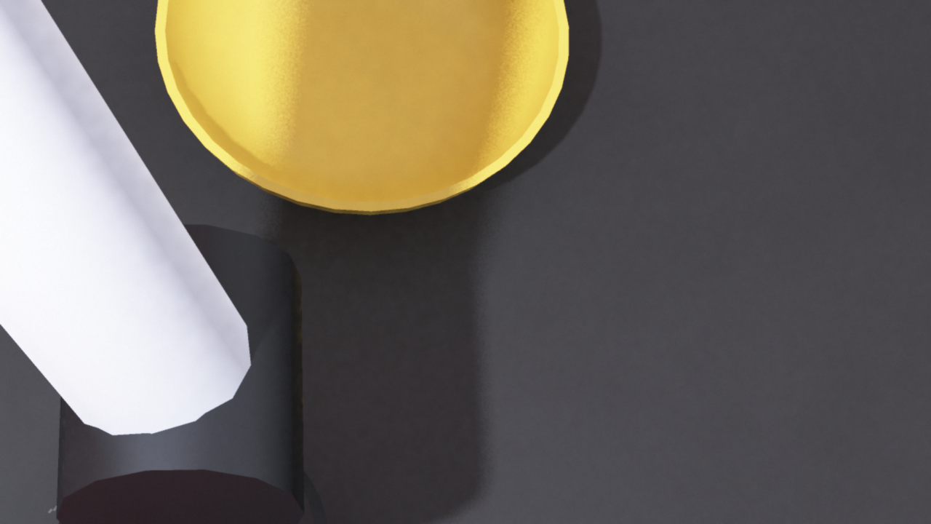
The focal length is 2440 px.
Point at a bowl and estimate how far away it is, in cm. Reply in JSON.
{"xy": [364, 92], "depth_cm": 77.1}
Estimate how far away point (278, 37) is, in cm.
77.8
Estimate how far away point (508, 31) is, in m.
0.774
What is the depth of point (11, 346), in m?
0.726
